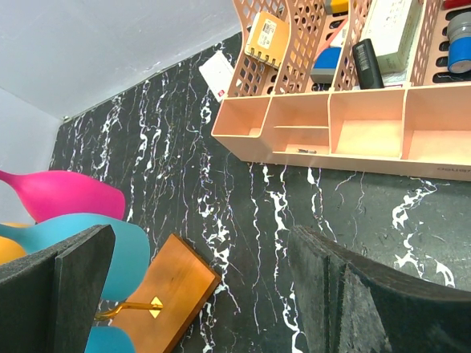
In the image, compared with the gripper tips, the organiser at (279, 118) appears higher.
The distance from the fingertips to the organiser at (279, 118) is 324 millimetres.
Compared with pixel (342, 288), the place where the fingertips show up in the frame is higher.
